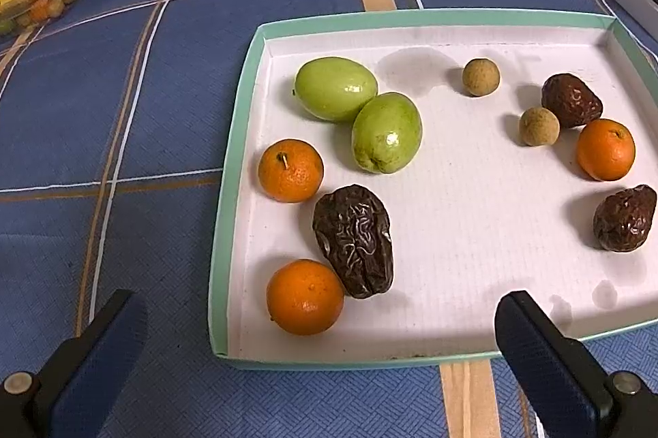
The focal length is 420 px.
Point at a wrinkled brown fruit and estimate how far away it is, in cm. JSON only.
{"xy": [564, 92], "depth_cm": 22.2}
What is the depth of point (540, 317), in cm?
8.3
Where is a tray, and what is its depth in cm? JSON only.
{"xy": [492, 216], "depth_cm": 21.7}
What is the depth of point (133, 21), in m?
0.379
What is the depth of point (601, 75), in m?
0.263
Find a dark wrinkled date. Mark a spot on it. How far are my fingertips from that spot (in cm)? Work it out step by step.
Where the fingertips would meet: at (321, 290), depth ≈ 12.9 cm
Dark wrinkled date: at (348, 219), depth ≈ 19.6 cm
Ahead = object depth - fingertip depth = 19.6 - 12.9 = 6.7 cm
Right of the fingertips ≈ 1.3 cm
Down from the fingertips ≈ -1.6 cm
Distance = √(ahead² + right² + down²) = √(6.7² + 1.3² + (-1.6)²) = 7.0 cm
